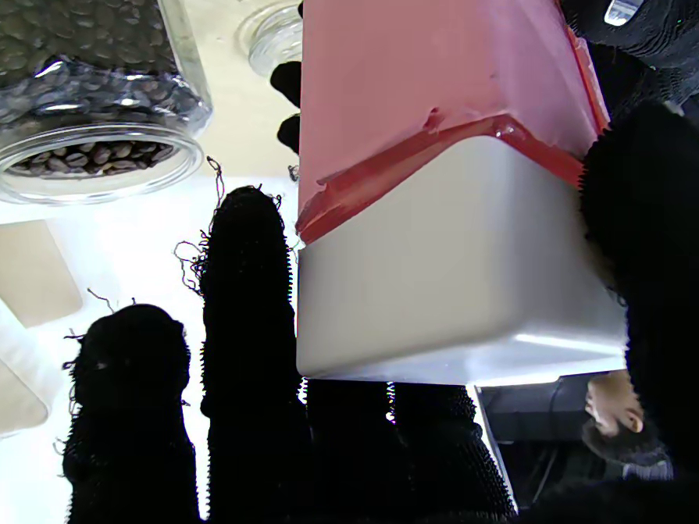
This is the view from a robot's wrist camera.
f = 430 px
Pixel (145, 62) lies at roughly 0.179 m from the camera.
Pixel (215, 138) sits 0.565 m from the camera.
The camera sees pixel (405, 146) at a depth of 0.086 m.
